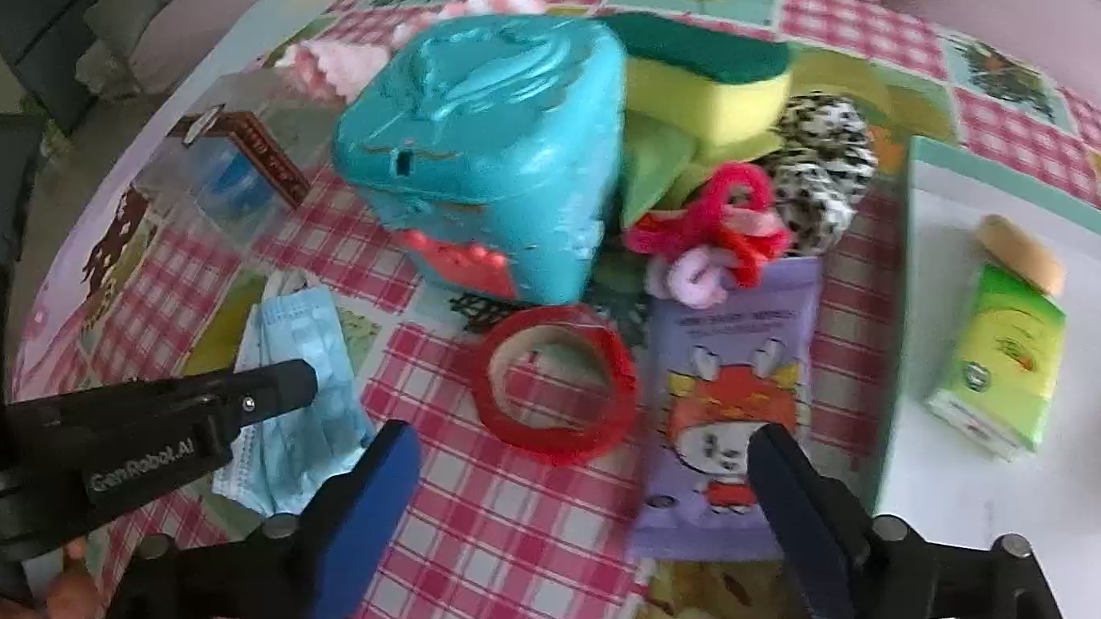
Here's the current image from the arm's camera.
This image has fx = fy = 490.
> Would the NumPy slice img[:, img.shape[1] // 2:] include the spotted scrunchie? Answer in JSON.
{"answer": "yes"}
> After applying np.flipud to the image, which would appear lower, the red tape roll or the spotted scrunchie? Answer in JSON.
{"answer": "the spotted scrunchie"}
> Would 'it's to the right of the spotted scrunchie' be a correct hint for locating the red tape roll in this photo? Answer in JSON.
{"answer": "no"}
